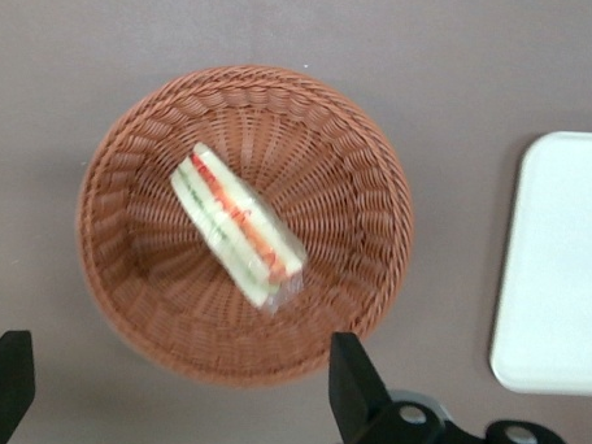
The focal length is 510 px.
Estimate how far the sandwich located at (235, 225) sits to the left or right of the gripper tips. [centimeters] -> right: 2.3 centimeters
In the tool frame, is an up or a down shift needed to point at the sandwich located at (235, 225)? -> down
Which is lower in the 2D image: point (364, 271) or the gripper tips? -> the gripper tips
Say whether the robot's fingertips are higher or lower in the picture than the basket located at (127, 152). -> lower
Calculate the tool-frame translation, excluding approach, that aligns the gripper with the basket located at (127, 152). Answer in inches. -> left: 2.8 inches / up: 1.1 inches
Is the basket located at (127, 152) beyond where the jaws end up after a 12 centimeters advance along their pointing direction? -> yes
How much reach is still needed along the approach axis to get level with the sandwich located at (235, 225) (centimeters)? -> 23.1 centimeters
